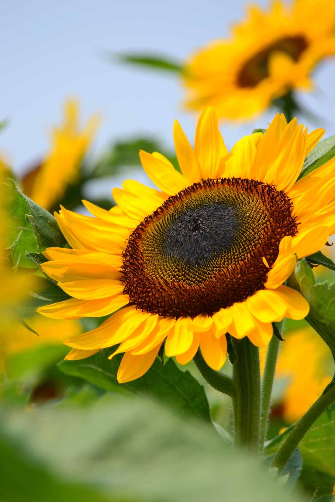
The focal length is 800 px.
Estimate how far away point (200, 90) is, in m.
1.052
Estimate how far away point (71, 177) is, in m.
0.952
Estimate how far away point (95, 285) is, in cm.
41.9
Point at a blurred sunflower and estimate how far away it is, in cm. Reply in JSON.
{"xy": [60, 158], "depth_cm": 94.7}
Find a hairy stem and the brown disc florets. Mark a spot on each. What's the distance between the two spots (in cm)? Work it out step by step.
Hairy stem: at (268, 386), depth: about 41.9 cm
Brown disc florets: at (205, 247), depth: about 41.5 cm
Offset across the image: about 8.0 cm
Depth offset = 41.9 - 41.5 = 0.4 cm
Straight-line distance = sqrt(offset across the image^2 + depth offset^2) = sqrt(8.0^2 + 0.4^2) = 8.0 cm
